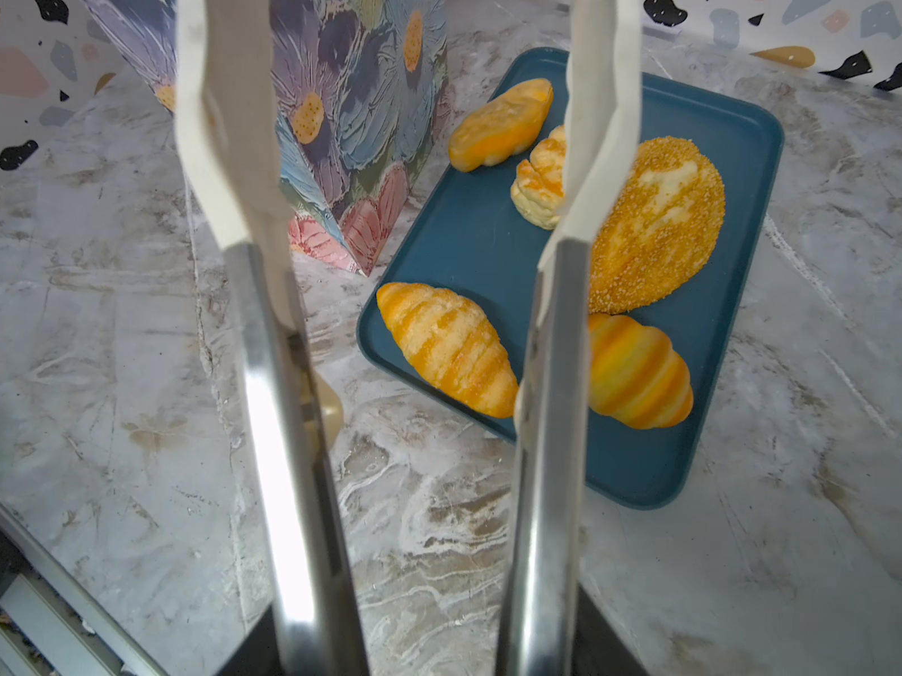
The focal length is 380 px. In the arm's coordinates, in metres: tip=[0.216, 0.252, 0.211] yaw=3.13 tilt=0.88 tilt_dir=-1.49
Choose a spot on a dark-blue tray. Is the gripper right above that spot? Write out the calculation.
Dark-blue tray: at (471, 247)
Going straight down, the gripper lands at: (457, 522)
Offset right in the image ≈ 0.020 m
Offset up in the image ≈ 0.214 m
Image right, in the arm's axes = (cos(yaw), sin(yaw)) = (cos(3.13), sin(3.13)) = (-1.000, 0.012)
Image up, in the arm's axes = (-sin(yaw), cos(yaw)) = (-0.012, -1.000)
Move = offset right × image right + offset up × image up = 0.020 × (-1.000, 0.012) + 0.214 × (-0.012, -1.000) = (-0.023, -0.214) m
Goal = tip + move = (0.216, 0.252) + (-0.023, -0.214) = (0.193, 0.038) m
Length of the move = √((-0.023)² + (-0.214)²) = 0.215 m
Lined up (within 0.02 m)? 0.215 ≥ 0.02, so no
